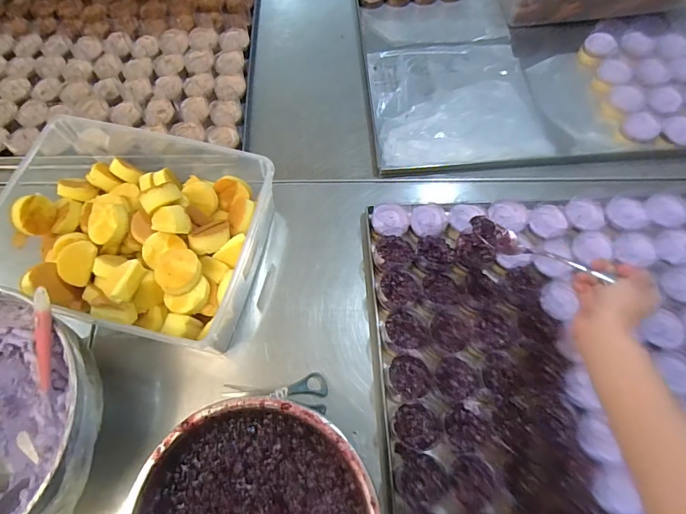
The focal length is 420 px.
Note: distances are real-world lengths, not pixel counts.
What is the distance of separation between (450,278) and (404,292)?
0.071 meters

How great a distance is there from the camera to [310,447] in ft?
1.664

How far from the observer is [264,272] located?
2.149ft

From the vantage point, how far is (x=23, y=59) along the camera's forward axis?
2.498ft

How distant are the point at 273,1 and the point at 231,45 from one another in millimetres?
193

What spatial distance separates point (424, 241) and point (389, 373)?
0.202m

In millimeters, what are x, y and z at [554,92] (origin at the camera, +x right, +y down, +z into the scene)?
(381, -301, 791)

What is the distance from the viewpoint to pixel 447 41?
2.728 ft

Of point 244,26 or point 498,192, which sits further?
point 244,26

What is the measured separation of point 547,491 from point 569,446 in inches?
2.38

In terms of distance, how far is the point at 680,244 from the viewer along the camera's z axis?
0.650 meters

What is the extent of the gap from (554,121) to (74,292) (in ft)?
2.707

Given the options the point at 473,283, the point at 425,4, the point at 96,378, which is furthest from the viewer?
the point at 425,4

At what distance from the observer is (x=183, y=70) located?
0.757 m

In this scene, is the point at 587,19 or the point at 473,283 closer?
the point at 473,283

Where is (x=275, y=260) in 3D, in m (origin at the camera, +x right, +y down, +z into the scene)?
(-0.110, 0.005, 0.661)

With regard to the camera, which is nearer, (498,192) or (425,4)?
(498,192)

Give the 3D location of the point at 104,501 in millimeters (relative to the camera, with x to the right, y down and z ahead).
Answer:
(-357, 364, 607)

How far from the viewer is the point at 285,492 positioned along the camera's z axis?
19.29 inches

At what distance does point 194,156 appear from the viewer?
0.667m

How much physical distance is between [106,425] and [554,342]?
0.660 m

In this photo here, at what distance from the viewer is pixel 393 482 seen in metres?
0.538

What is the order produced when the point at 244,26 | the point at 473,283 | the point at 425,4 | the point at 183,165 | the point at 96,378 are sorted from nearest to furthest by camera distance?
1. the point at 96,378
2. the point at 473,283
3. the point at 183,165
4. the point at 244,26
5. the point at 425,4
